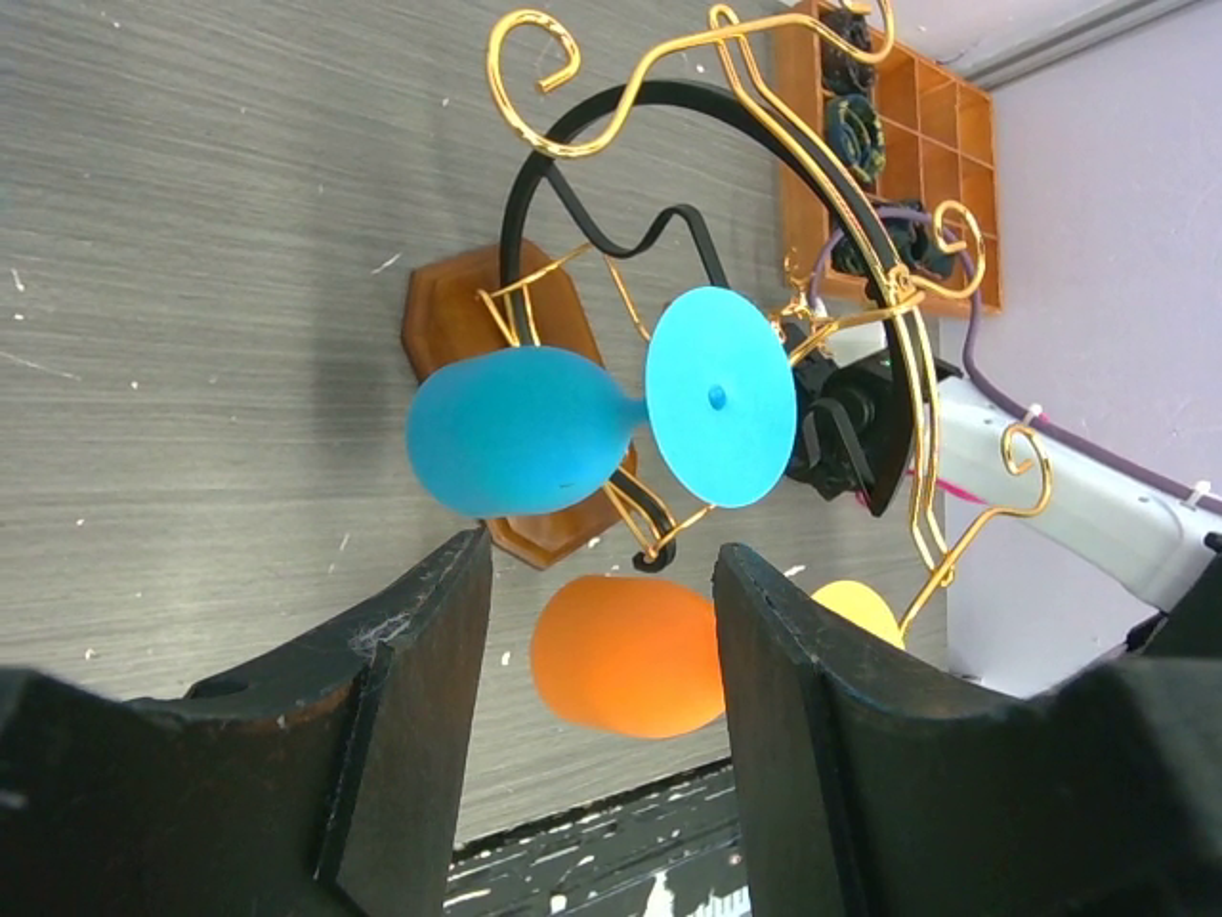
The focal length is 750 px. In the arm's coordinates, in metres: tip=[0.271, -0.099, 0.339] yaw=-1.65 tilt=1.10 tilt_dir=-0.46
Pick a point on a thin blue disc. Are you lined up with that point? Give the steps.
Thin blue disc: at (718, 381)
Spot straight below the gripper: (245, 531)
Gap right in the picture ≈ 0.091 m
Gap up in the picture ≈ 0.054 m
Picture right, in the arm's axes = (cos(yaw), sin(yaw)) = (cos(-1.65), sin(-1.65)) = (-0.079, -0.997)
Picture up, in the arm's axes = (-sin(yaw), cos(yaw)) = (0.997, -0.079)
Move = gap right * picture right + gap up * picture up = 0.091 * (-0.079, -0.997) + 0.054 * (0.997, -0.079) = (0.047, -0.095) m
Target = tip + move = (0.271, -0.099) + (0.047, -0.095) = (0.318, -0.194) m
Length of the move = sqrt(0.047^2 + (-0.095)^2) = 0.106 m
Lined up (within 0.02 m)? 0.106 >= 0.02, so no
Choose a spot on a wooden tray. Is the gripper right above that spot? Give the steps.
Wooden tray: at (447, 323)
Spot straight below the gripper: (245, 531)
Gap right in the picture ≈ 0.107 m
Gap up in the picture ≈ 0.132 m
Picture right, in the arm's axes = (cos(yaw), sin(yaw)) = (cos(-1.65), sin(-1.65)) = (-0.079, -0.997)
Picture up, in the arm's axes = (-sin(yaw), cos(yaw)) = (0.997, -0.079)
Move = gap right * picture right + gap up * picture up = 0.107 * (-0.079, -0.997) + 0.132 * (0.997, -0.079) = (0.123, -0.117) m
Target = tip + move = (0.271, -0.099) + (0.123, -0.117) = (0.394, -0.216) m
Length of the move = sqrt(0.123^2 + (-0.117)^2) = 0.170 m
Lined up (within 0.02 m)? 0.170 >= 0.02, so no
